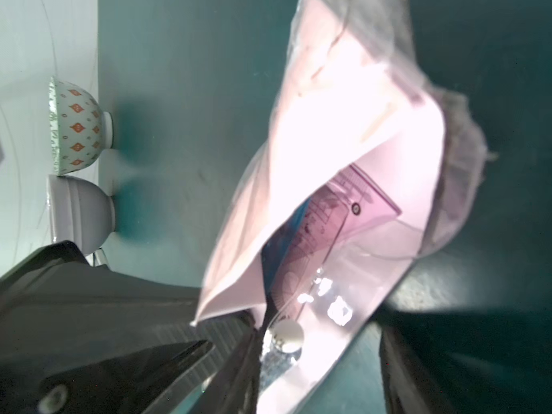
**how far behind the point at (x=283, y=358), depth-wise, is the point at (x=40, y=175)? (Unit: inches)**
approximately 14.5 inches

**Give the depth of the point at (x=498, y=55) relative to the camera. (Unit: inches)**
approximately 2.5 inches

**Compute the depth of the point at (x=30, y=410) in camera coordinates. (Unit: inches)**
approximately 3.7 inches

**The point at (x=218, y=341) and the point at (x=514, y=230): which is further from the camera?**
the point at (x=218, y=341)

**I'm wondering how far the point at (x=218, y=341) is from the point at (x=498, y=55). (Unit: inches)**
approximately 4.7 inches

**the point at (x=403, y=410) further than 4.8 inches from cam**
nope

